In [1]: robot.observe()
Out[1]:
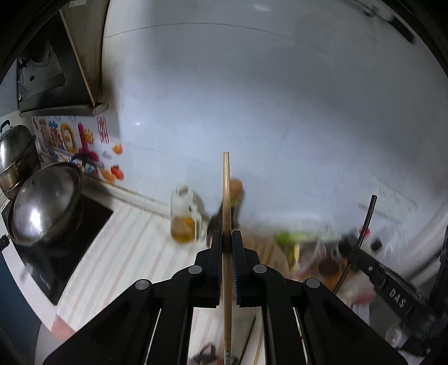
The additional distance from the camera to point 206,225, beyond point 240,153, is 0.151 m.
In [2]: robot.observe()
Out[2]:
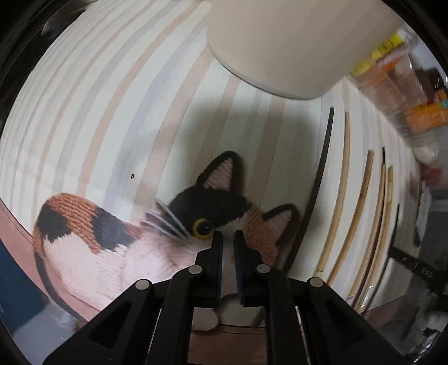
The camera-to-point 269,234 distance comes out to 0.120 m.
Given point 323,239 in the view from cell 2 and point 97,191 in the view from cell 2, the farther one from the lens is point 323,239 in the view from cell 2.
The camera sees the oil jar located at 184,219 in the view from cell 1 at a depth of 0.405 m.
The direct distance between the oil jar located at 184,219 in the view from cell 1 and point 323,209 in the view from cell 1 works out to 0.354 m.
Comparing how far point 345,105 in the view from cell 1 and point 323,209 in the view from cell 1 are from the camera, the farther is point 323,209 in the view from cell 1.
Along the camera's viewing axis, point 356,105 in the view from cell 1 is 0.215 m out.
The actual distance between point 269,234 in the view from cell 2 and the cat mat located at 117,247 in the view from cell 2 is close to 0.112 m.
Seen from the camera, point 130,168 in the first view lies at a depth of 0.445 m.
